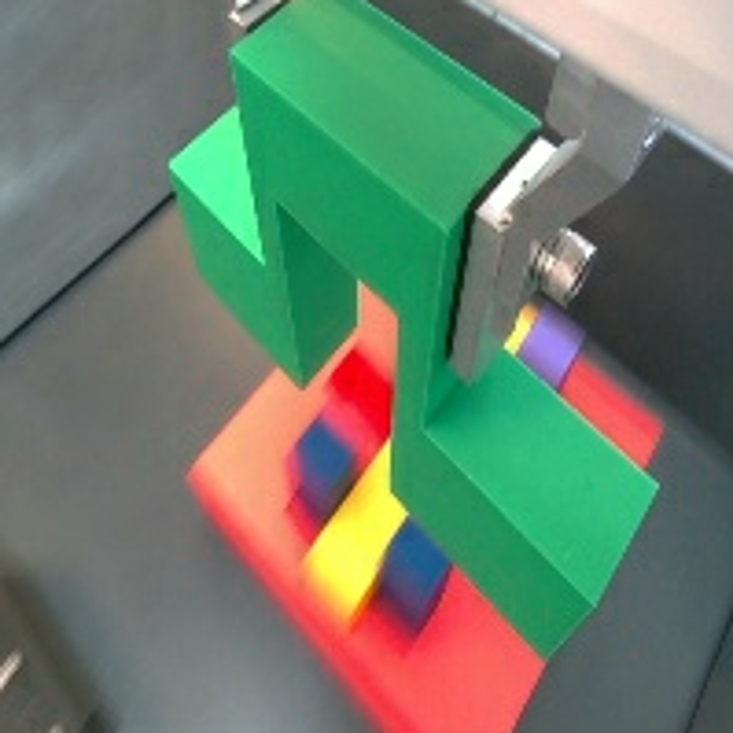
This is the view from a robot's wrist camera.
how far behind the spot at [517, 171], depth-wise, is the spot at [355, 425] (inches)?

11.3

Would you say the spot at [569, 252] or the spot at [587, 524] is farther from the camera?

spot at [587, 524]

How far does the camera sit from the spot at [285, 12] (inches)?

5.2

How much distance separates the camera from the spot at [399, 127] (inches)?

4.6

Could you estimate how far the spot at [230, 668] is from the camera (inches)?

15.1

